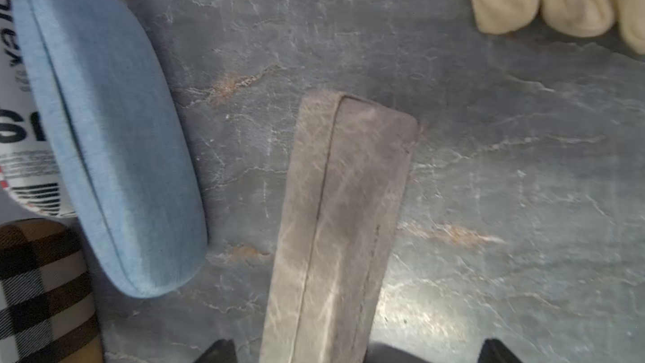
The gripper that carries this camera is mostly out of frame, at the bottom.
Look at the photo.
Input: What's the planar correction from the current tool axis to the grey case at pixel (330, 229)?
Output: 1.0 centimeters to the left, then 2.1 centimeters up
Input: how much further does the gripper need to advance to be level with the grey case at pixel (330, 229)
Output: 3.7 centimeters
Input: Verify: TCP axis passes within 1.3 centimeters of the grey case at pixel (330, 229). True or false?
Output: false
